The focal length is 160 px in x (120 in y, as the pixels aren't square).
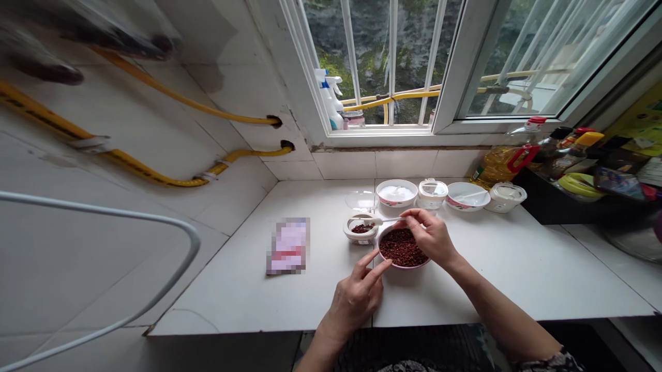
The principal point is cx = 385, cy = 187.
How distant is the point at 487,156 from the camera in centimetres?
49.1

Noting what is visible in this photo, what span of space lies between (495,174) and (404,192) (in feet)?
0.960

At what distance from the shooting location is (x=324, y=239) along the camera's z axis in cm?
41.1

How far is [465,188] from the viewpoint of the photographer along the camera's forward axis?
518mm

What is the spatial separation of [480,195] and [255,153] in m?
0.683

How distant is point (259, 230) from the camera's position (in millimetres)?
422

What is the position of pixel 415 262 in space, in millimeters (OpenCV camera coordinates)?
(58, 194, 315)

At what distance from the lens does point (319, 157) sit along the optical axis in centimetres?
52.2

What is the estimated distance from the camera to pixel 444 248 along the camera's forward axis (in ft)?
0.820

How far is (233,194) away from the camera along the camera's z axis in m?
0.418

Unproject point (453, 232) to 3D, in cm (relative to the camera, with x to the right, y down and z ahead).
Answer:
(18.0, 15.9, 43.1)

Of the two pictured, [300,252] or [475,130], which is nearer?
[300,252]

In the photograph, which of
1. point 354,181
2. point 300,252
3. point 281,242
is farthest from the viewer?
point 354,181

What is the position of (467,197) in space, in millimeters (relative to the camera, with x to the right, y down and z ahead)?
(250, 43, 491)

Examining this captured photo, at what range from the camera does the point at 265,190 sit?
0.542 m

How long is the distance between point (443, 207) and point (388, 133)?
0.349m

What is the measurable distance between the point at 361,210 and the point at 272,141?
0.375 metres

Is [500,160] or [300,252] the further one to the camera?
[500,160]

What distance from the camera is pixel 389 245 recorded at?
0.362m

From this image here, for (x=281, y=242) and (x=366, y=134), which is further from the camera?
(x=366, y=134)

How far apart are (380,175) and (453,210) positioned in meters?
0.292

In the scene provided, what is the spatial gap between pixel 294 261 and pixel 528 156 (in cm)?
64.5

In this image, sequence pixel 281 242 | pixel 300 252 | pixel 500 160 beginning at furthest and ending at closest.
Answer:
pixel 500 160, pixel 281 242, pixel 300 252
